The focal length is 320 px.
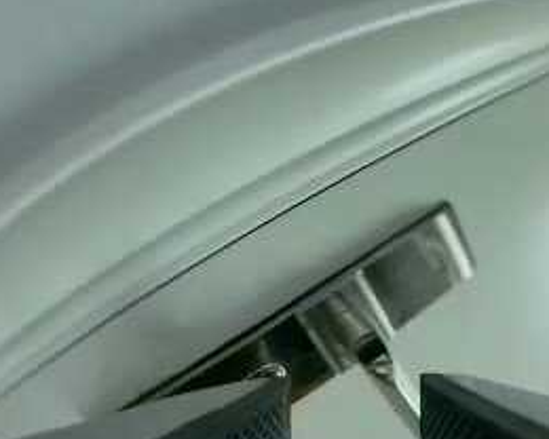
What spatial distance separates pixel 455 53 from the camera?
0.218 metres

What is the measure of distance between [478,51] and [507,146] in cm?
9.5

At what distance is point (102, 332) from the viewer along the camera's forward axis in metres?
0.221

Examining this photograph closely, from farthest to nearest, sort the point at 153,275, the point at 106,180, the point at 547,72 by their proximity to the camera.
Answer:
the point at 547,72 > the point at 153,275 > the point at 106,180

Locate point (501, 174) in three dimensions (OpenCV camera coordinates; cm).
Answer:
(20.9, -4.5, 24.6)

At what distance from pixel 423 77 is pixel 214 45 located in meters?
0.157

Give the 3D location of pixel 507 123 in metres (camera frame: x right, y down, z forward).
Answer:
(0.218, -0.096, 0.244)

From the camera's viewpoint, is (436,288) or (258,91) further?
(436,288)

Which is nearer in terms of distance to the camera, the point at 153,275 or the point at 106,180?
the point at 106,180

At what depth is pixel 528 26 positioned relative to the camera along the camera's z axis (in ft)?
0.730

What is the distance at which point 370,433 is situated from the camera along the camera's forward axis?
0.250m

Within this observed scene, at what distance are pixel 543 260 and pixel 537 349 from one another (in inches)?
4.25

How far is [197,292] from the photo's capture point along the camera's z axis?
0.227 m

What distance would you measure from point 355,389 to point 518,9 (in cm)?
39.1

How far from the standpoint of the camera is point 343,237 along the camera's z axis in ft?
0.768

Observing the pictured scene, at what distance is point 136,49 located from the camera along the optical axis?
8.09 inches

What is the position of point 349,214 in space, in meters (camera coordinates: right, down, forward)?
(0.056, -0.004, 0.234)

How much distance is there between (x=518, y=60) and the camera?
0.764 ft

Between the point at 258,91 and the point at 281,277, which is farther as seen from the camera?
the point at 281,277

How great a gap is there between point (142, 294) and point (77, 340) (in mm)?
64

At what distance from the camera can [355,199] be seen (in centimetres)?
23.4

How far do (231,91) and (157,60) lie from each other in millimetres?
57

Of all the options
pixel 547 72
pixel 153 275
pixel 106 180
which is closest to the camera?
pixel 106 180
